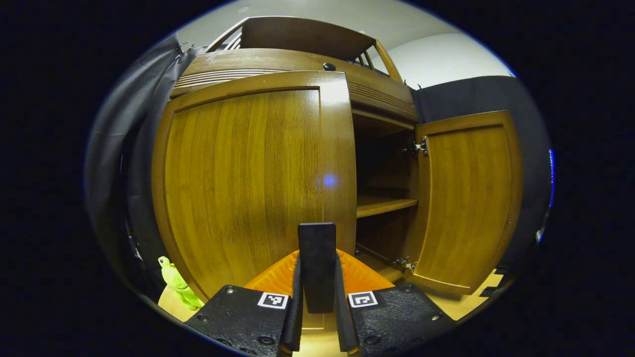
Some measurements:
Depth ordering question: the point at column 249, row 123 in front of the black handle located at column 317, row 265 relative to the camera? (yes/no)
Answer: no
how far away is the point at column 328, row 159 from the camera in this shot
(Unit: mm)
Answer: 147 mm
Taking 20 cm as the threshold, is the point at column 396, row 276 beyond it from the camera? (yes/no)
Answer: yes
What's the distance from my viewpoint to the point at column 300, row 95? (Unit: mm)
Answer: 142 mm
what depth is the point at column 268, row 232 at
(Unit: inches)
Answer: 5.5 in
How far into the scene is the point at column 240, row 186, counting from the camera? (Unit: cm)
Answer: 13.8 cm
